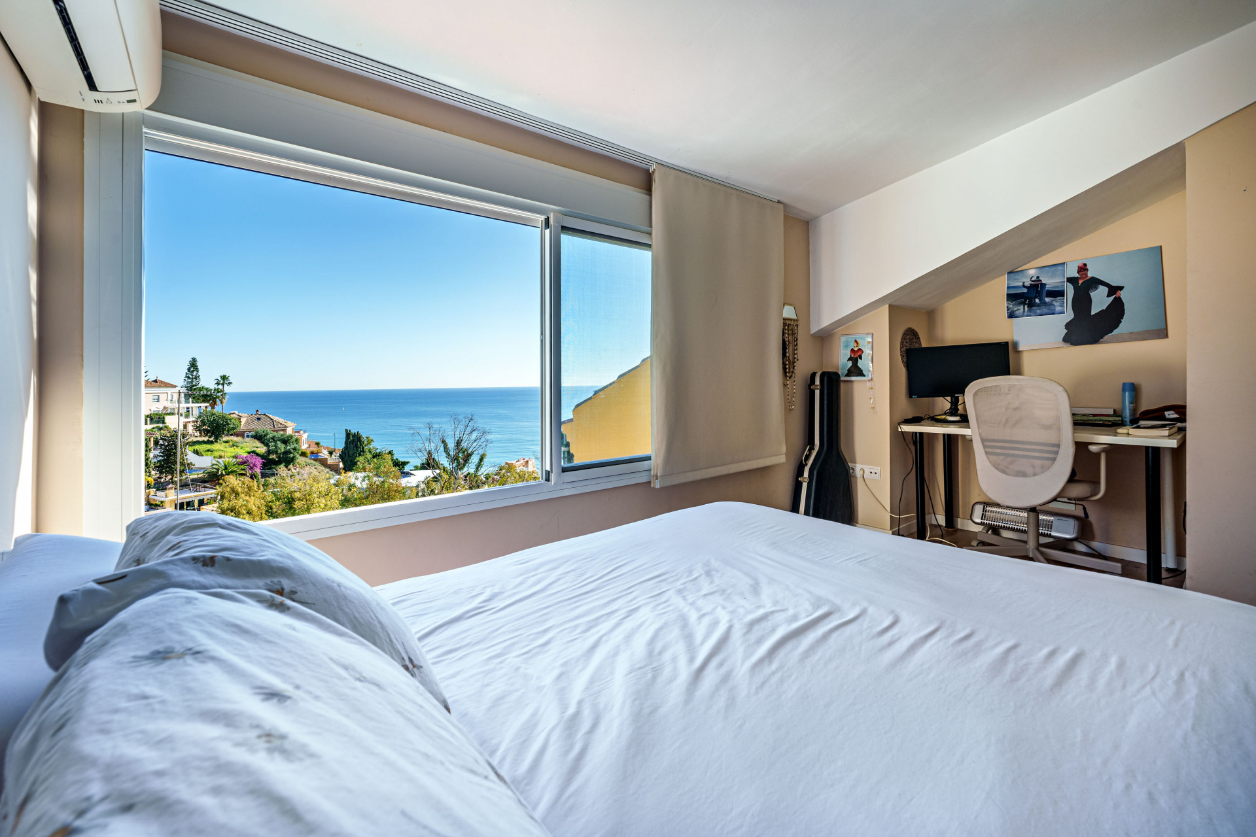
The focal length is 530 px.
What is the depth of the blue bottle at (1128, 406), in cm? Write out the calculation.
Endpoints: (1128, 382), (1128, 426)
True size ≈ 25.3 cm
Size in pixels = 426 - 382 = 44 px
Distance = focal length × true size / size in pixels = 530 × 25.3 / 44 = 304.8 cm
